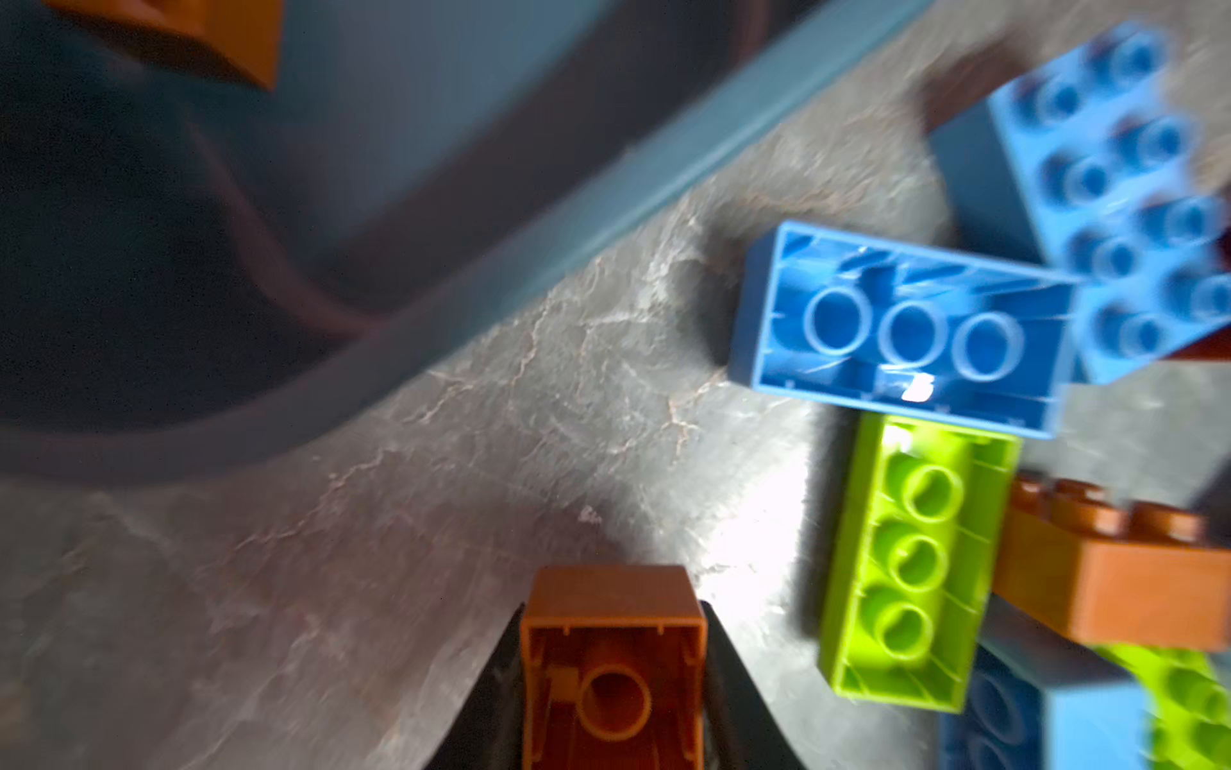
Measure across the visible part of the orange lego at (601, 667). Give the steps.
True size ≈ 3.1 cm
Opposite edges: (523, 667), (703, 667)
Size in the image = 703 - 523 = 180 px
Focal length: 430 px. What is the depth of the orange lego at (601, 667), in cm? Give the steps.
Depth = focal length * true size / size in the image = 430 * 3.1 / 180 = 7.4 cm
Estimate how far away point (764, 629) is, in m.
0.12
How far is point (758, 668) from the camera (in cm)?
11.7
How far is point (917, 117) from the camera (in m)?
0.11
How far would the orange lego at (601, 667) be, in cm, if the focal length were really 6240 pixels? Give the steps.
Depth = focal length * true size / size in the image = 6240 * 3.1 / 180 = 107.5 cm
